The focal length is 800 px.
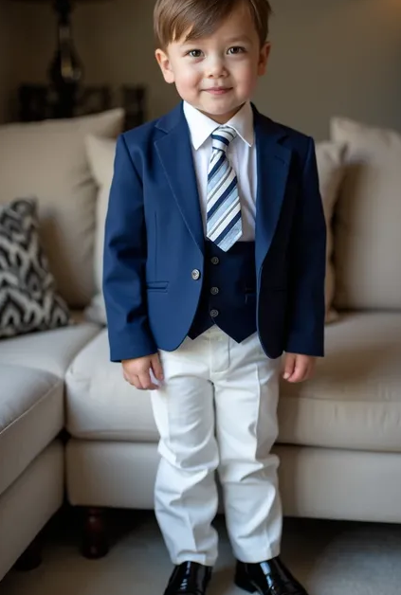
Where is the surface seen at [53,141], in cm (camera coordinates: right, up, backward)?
(-39, 42, -215)

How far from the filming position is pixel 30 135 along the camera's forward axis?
2163 mm

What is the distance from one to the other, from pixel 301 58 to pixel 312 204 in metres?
1.98

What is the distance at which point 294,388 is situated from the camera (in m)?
1.63

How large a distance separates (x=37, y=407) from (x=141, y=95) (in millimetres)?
1874

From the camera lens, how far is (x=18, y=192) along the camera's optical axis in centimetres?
211

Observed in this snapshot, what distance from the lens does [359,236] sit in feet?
6.68

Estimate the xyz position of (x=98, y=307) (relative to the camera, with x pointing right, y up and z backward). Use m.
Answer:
(-0.26, -0.03, -2.04)

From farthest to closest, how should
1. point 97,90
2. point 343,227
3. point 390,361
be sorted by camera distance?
point 97,90 > point 343,227 > point 390,361

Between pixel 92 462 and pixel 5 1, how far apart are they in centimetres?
206

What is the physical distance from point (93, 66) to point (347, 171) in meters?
1.65

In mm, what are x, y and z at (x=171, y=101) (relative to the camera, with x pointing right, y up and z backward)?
(-122, 815, -3324)

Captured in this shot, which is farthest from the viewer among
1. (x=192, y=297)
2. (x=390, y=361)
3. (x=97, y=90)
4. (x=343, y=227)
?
(x=97, y=90)

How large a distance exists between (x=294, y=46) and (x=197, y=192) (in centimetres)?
208

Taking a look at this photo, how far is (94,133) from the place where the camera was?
2.16 meters

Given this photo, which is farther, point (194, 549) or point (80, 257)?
point (80, 257)

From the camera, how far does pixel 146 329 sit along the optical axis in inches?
58.0

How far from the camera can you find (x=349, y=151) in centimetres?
207

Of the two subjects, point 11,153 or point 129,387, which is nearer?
point 129,387

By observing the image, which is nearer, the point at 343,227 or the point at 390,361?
the point at 390,361

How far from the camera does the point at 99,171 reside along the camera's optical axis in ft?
6.90

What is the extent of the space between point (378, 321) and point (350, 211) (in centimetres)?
29

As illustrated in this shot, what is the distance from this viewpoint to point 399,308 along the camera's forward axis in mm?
2065
